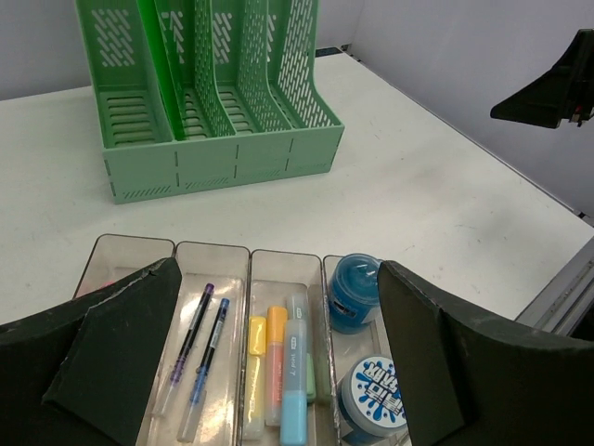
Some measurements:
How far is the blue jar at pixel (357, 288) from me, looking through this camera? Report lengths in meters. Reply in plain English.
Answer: From the viewpoint of this photo, the blue jar at pixel (357, 288) is 0.368 m away.
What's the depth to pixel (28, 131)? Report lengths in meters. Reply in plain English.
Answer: Pixel (28, 131) lies at roughly 0.530 m from the camera.
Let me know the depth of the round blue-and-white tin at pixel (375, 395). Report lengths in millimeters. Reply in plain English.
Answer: The camera sees the round blue-and-white tin at pixel (375, 395) at a depth of 306 mm.
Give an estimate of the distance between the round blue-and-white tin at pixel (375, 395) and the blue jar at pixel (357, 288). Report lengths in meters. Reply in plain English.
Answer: In the real scene, the round blue-and-white tin at pixel (375, 395) and the blue jar at pixel (357, 288) are separated by 0.101 m, point to point.
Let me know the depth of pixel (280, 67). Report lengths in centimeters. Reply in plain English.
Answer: Pixel (280, 67) has a depth from the camera of 67.7 cm.
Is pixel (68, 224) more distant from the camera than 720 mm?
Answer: Nope.
